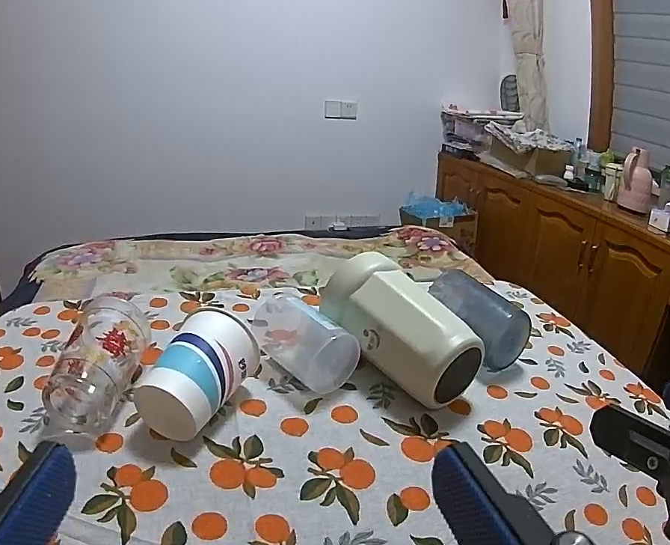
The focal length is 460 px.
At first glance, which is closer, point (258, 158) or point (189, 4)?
point (189, 4)

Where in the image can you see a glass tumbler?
(99, 371)

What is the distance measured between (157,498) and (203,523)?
35mm

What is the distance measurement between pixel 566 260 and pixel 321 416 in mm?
1623

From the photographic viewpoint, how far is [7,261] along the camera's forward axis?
1940mm

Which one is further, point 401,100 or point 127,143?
point 401,100

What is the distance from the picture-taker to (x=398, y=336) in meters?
0.349

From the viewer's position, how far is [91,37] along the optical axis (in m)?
1.716

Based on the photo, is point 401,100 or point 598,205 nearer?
point 598,205

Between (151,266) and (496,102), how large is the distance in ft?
7.286

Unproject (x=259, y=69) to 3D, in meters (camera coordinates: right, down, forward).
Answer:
(-0.331, -0.984, 2.051)

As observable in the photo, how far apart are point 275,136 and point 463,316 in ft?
6.430

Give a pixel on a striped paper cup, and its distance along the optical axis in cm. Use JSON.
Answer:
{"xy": [197, 375], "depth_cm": 28.7}

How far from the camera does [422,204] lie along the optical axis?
7.393 feet

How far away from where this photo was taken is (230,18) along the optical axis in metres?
1.910

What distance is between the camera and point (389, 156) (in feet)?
8.017

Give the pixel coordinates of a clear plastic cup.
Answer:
[306, 343]

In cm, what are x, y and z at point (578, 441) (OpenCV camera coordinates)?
(21.1, 13.2, 32.9)

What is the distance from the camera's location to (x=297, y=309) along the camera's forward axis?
0.378 m

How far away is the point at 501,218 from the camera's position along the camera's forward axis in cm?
203.4
